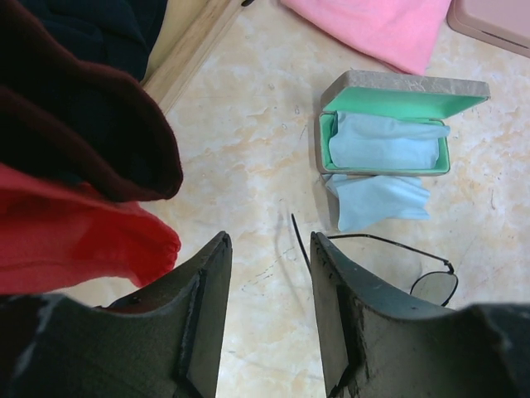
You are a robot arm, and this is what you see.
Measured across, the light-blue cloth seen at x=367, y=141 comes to 0.057 m.
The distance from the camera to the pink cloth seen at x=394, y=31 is 0.379 m.
